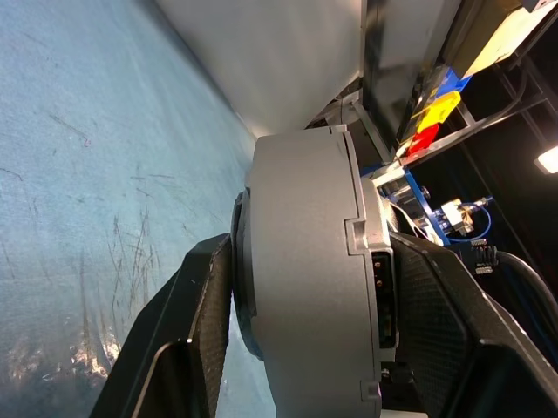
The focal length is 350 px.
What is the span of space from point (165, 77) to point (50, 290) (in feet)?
1.246

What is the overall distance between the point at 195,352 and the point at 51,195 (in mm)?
145

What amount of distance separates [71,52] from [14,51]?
64 millimetres

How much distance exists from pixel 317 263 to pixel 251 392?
23.4 centimetres

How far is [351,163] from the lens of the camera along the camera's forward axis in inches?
3.79

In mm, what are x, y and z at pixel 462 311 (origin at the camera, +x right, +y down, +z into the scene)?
(34, 19, 64)

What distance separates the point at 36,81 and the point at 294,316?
0.691 feet

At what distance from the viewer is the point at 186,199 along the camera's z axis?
329 mm

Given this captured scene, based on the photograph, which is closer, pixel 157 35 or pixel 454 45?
pixel 157 35

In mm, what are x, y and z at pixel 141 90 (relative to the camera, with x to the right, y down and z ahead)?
(-141, -125, 349)

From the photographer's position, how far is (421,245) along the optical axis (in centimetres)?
8.5

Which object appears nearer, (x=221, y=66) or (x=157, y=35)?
(x=157, y=35)

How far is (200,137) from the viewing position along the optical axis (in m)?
0.482

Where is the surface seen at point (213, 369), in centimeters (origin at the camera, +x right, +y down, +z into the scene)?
(-1.4, 3.4, 7.3)

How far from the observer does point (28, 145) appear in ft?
0.552

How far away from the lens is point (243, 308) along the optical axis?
0.301 ft

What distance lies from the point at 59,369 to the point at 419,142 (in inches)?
54.21

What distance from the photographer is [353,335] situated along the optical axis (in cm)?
8.0

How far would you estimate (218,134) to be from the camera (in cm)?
58.9

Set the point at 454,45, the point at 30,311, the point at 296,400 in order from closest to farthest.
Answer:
the point at 296,400, the point at 30,311, the point at 454,45

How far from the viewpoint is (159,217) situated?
0.261m

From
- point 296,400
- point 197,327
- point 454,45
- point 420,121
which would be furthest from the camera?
point 420,121

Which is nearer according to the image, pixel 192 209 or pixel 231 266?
pixel 231 266
